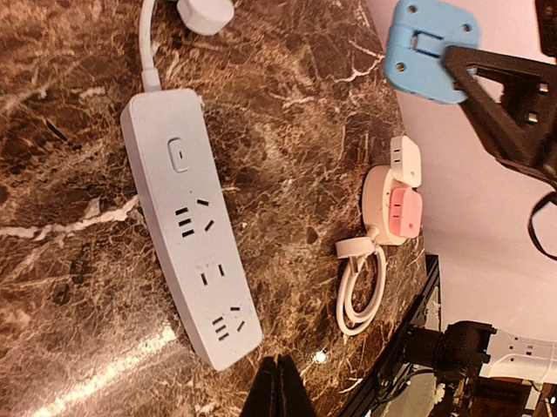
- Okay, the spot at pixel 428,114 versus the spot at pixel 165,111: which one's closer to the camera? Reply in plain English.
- The nearer to the camera, of the spot at pixel 428,114 and the spot at pixel 165,111, is the spot at pixel 165,111.
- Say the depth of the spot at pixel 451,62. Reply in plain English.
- The camera is separated from the spot at pixel 451,62 by 5.5 in.
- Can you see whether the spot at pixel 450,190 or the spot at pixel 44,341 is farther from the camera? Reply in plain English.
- When the spot at pixel 450,190 and the spot at pixel 44,341 are compared by camera distance, the farther is the spot at pixel 450,190.
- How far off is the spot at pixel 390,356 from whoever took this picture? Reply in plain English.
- The estimated depth of the spot at pixel 390,356 from the camera is 15.6 in.
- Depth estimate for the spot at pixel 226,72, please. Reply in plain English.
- The spot at pixel 226,72 appears at a camera distance of 8.2 in.
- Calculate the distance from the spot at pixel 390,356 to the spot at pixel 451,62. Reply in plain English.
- A string stretched from the spot at pixel 390,356 to the spot at pixel 451,62 would measure 16.0 in.
